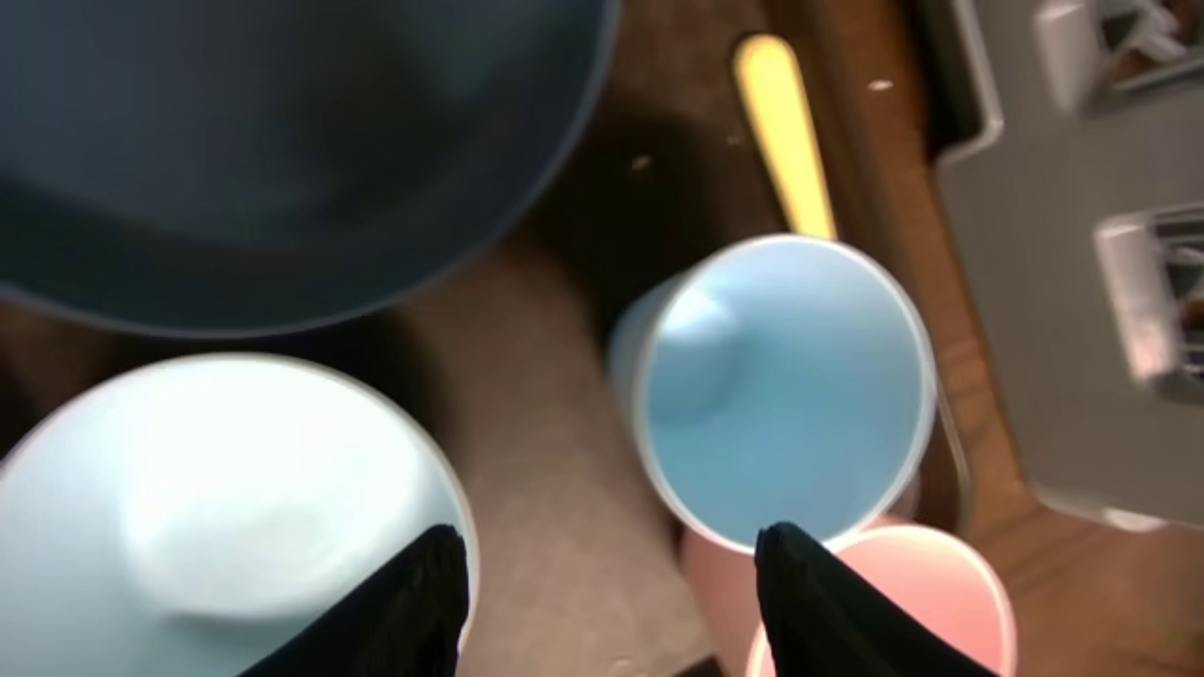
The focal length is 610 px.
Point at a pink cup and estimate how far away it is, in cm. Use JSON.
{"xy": [926, 570], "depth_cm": 17.3}
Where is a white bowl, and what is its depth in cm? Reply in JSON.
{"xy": [228, 482], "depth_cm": 18.4}
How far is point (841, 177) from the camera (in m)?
0.228
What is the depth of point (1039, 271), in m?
0.217
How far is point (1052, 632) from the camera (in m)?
0.275
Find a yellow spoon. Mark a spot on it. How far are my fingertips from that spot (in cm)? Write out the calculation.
Where the fingertips would meet: at (601, 556), depth ≈ 9.5 cm
Yellow spoon: at (766, 64), depth ≈ 21.7 cm
Ahead = object depth − fingertip depth = 21.7 − 9.5 = 12.2 cm
Right of the fingertips ≈ 5.8 cm
Down from the fingertips ≈ -13.2 cm
Total distance = √(ahead² + right² + down²) = √(12.2² + 5.8² + (-13.2)²) = 18.9 cm
